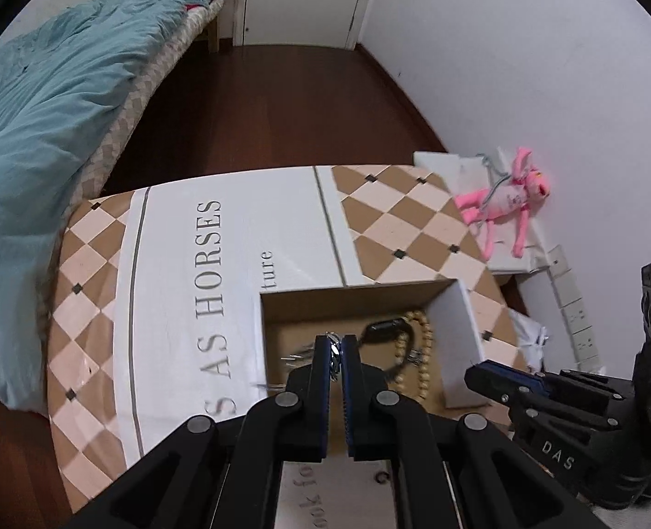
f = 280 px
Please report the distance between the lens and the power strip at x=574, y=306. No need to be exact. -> The power strip at x=574, y=306 is at a depth of 56 cm.
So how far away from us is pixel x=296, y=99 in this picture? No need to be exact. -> Pixel x=296, y=99 sits 122 cm from the camera.
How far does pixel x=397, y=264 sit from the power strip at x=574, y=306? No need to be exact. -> Going straight from the power strip at x=574, y=306 to pixel x=397, y=264 covers 68 cm.
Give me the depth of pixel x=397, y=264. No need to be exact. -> Pixel x=397, y=264 sits 31 cm from the camera.
